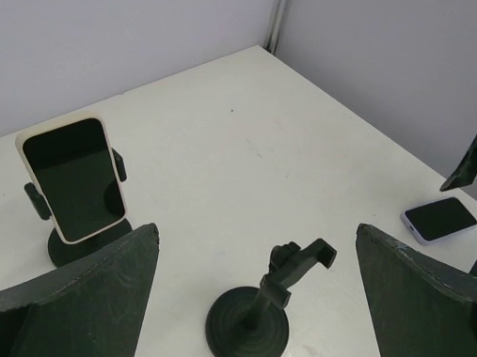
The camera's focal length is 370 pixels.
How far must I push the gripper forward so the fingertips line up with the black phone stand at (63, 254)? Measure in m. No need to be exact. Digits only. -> 0.16
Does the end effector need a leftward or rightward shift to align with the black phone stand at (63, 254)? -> left
